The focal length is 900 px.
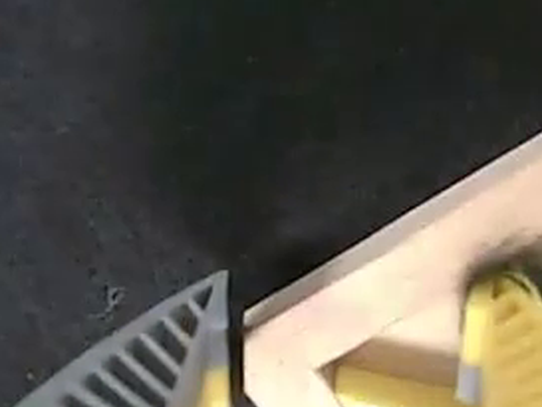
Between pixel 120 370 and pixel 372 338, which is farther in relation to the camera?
pixel 372 338

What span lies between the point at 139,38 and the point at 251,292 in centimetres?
3.9

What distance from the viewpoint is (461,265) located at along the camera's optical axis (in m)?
0.12

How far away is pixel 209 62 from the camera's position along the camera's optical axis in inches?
4.62

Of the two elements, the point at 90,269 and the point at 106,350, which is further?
the point at 90,269

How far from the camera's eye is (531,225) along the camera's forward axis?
4.51 inches

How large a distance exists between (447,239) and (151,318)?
0.127 ft

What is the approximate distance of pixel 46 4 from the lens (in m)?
0.12

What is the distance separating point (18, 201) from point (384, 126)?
0.05m

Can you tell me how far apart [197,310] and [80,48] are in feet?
0.12

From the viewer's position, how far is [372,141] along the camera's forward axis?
119 mm

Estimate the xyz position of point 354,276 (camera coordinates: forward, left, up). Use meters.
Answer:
(0.119, -0.011, -0.010)

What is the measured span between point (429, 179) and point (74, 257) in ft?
0.17

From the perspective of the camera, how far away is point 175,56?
118mm

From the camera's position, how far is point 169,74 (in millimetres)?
118

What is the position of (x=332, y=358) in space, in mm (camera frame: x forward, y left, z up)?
(123, -8, -21)

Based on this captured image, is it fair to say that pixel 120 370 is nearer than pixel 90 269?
Yes

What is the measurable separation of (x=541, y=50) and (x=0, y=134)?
7.2 cm

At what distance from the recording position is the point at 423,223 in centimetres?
11.7

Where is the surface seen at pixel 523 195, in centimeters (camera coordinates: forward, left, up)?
(11.3, -3.2, 0.1)

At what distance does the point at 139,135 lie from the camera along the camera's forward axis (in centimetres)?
12.2
